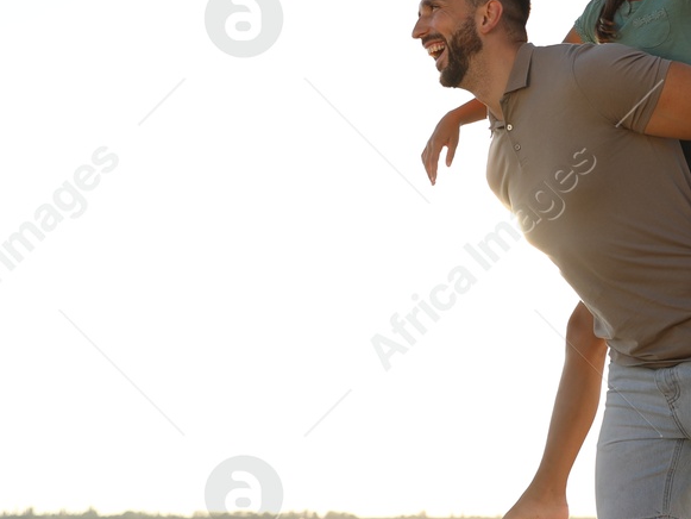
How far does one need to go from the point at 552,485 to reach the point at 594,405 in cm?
23

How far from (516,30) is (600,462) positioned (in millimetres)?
1026

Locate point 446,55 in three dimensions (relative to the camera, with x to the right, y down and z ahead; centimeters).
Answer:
(24, -47, 296)

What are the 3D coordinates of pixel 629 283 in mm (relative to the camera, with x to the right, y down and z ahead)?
(637, 54, 2831)

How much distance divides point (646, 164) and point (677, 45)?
0.97 ft

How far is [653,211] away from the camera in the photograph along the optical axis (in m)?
2.76

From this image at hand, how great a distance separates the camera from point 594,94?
8.90 ft

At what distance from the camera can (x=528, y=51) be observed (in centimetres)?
288

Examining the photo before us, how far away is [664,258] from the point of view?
2775 mm

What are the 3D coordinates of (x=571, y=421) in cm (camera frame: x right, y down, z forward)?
(58, 42, 327)

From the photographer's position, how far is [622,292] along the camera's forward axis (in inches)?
113

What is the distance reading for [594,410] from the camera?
3292 mm

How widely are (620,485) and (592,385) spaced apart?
1.35 feet

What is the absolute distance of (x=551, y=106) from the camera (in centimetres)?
280

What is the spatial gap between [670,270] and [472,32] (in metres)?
0.71

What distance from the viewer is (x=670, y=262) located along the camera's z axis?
278cm

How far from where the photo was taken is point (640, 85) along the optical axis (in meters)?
2.66
